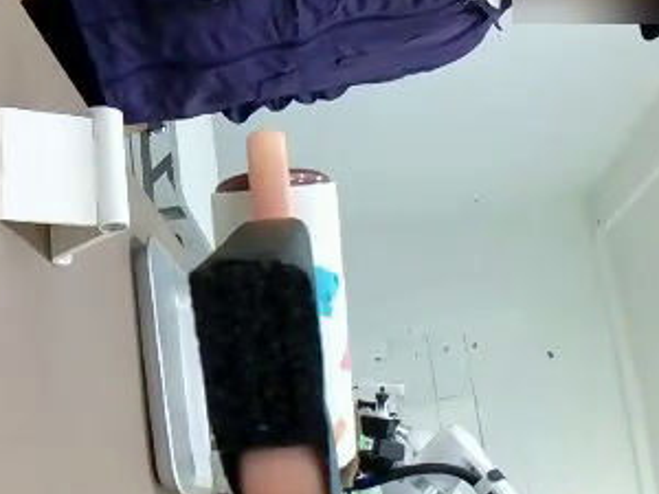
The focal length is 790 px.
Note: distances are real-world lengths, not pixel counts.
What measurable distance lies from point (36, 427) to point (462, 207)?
404.9cm

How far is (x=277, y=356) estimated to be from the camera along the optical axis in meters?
0.115

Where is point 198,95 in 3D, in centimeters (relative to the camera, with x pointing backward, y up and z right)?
(-107.7, 21.2, -17.9)

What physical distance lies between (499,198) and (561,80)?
1.182 m

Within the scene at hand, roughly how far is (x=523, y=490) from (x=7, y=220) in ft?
12.611

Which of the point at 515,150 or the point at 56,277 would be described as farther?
the point at 515,150

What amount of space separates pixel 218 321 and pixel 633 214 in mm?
4116

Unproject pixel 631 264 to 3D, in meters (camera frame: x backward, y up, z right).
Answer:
(-4.024, -0.064, 1.607)

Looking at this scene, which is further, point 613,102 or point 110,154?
point 613,102

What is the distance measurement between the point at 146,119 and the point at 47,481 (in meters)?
0.633

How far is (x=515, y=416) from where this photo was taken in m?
4.136

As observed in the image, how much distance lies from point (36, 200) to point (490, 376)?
12.595 ft

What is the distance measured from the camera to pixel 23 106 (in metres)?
0.689

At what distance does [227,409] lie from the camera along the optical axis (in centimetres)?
11.6

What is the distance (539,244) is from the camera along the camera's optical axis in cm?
445.8

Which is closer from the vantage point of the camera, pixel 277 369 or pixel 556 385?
pixel 277 369

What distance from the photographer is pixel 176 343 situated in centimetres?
124.3

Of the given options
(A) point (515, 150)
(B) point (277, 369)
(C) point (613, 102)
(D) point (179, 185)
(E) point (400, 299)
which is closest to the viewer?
(B) point (277, 369)

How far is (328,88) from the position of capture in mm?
1150

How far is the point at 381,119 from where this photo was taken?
3.627 metres

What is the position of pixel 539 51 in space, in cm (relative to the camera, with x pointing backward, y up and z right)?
(-314.3, 81.8, 86.1)

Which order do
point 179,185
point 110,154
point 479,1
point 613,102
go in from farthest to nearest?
point 613,102 → point 179,185 → point 479,1 → point 110,154

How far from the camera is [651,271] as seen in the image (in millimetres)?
3784
